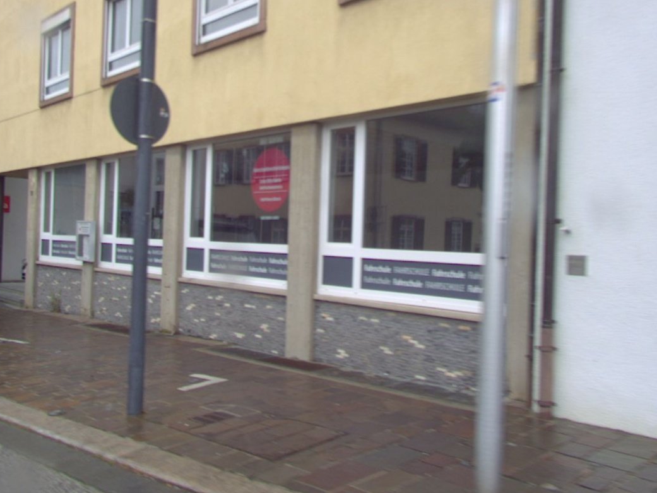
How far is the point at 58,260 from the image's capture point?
44.1 feet

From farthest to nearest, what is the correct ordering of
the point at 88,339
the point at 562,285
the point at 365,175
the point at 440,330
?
1. the point at 88,339
2. the point at 365,175
3. the point at 440,330
4. the point at 562,285

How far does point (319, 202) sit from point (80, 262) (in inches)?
258

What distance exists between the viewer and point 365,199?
24.1 ft

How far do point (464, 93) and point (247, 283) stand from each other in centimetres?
406

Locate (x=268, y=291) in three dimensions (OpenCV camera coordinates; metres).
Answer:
(-0.80, 0.57, 8.35)

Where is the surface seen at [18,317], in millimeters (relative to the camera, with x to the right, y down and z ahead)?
(-6431, 1432, 12773)

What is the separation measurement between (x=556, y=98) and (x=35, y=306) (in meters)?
12.6

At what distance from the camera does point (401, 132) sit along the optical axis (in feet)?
30.3

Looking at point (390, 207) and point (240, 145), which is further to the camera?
point (390, 207)

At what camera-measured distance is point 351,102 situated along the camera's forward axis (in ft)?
23.7

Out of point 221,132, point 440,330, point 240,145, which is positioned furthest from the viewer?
point 240,145

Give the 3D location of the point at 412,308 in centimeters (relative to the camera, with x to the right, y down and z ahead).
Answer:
(89, 64, 675)

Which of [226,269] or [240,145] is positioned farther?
[240,145]

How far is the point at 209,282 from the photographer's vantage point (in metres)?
9.29

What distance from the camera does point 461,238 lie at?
543 inches

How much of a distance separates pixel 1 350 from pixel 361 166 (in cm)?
2263

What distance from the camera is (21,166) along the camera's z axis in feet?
48.2

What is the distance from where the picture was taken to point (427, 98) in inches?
254

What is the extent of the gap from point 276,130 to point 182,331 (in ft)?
11.7

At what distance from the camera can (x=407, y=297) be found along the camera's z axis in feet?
22.6

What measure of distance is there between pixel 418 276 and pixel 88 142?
807 centimetres
